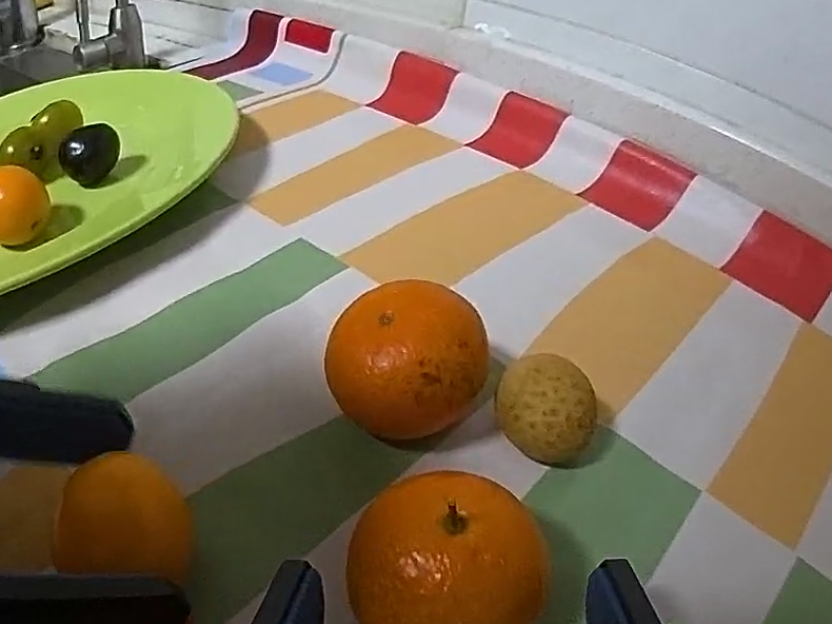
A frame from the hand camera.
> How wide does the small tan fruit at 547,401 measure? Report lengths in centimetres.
2.6
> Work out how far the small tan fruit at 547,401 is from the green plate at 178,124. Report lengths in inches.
8.9
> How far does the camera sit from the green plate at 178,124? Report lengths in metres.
0.265
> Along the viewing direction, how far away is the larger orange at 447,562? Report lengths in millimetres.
112
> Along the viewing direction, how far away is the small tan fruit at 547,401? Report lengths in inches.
6.2
